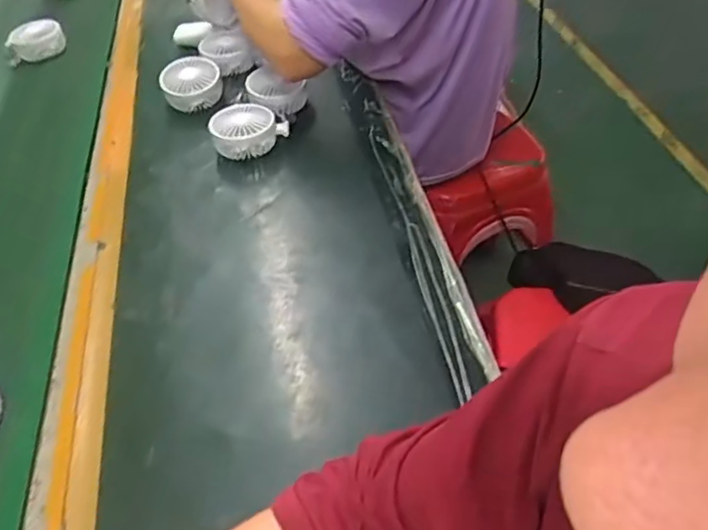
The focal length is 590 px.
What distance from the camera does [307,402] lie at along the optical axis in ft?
1.886

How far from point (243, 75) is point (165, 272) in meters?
0.400

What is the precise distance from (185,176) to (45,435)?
0.370m

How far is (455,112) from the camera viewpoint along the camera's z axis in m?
0.972

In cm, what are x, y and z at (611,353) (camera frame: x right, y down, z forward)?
(10.7, 3.7, 24.3)

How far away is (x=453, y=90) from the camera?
0.930m

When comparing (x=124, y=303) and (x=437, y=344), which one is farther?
(x=124, y=303)

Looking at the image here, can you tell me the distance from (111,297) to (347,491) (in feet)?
1.231

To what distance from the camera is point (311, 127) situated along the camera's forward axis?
0.838 m

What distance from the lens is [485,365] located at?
22.10 inches

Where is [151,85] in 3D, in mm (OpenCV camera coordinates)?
(-336, -297, 978)

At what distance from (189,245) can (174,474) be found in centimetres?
27.5

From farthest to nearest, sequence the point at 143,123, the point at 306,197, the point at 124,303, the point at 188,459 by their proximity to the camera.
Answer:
the point at 143,123
the point at 306,197
the point at 124,303
the point at 188,459

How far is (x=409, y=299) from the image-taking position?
62.3cm

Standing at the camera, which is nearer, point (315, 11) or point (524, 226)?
point (315, 11)

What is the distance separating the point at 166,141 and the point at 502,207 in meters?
0.617

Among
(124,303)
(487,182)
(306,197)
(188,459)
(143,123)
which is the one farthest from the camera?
(487,182)

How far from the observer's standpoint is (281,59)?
735mm

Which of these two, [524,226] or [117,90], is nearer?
[117,90]

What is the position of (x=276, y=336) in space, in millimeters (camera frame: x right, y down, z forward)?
(-80, 74, 608)

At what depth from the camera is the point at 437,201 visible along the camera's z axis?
1079 millimetres

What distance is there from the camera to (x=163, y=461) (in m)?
0.539

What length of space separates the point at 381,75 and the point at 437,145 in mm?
181
